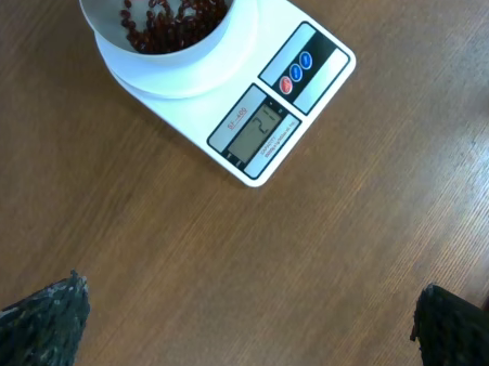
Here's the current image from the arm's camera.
The axial distance from the jaws to the display at (x=265, y=120) is 232 mm.
The lateral and vertical move bringing the gripper in line with the round red button at (x=284, y=83) is 24 mm right and 9 mm up.
The approach depth from the fingertips to the round red button at (x=284, y=83) is about 246 mm.
Only counting the approach direction, the scale at (x=243, y=99) is forward of the fingertip plane by 237 mm.
Compared with the jaws, the scale at (x=243, y=99) is off to the left.
